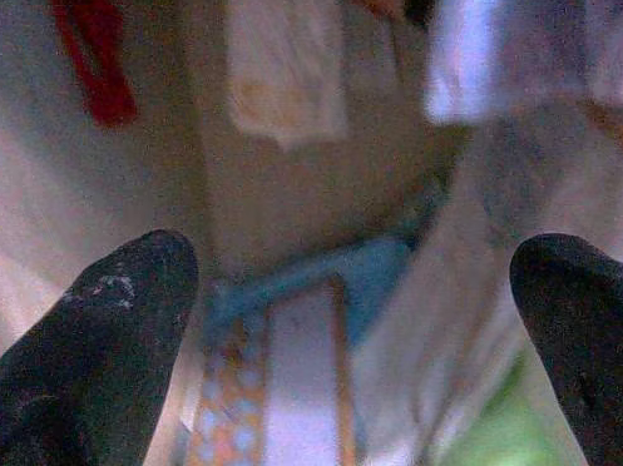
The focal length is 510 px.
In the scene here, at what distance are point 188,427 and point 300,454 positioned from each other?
6.34 inches

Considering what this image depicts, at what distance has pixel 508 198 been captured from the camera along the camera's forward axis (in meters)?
0.384

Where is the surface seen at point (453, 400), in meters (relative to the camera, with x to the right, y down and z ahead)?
(0.110, 0.130, 0.395)

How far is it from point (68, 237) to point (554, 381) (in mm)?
377

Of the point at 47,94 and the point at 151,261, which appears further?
the point at 47,94

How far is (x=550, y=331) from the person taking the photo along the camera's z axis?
0.282ft

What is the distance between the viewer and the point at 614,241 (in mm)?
232

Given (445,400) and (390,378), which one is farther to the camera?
(390,378)

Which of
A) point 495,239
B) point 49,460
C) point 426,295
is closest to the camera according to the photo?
point 49,460

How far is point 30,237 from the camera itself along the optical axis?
1.158ft

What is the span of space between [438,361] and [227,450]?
24.8 cm

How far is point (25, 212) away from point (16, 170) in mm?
29

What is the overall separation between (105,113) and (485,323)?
33.3cm

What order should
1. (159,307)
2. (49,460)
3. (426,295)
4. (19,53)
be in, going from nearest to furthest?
1. (49,460)
2. (159,307)
3. (19,53)
4. (426,295)

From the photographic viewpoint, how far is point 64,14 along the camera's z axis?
14.11 inches

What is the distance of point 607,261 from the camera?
0.079 metres

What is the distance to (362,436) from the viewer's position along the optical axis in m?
0.475

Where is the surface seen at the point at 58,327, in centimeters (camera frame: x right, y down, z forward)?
(-3.2, 1.2, 6.5)

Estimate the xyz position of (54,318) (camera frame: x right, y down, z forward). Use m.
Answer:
(-0.033, 0.011, 0.067)

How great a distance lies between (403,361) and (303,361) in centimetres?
12.7

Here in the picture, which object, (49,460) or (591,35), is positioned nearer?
(49,460)

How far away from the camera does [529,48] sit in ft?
0.378

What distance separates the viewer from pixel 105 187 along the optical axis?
0.428 m
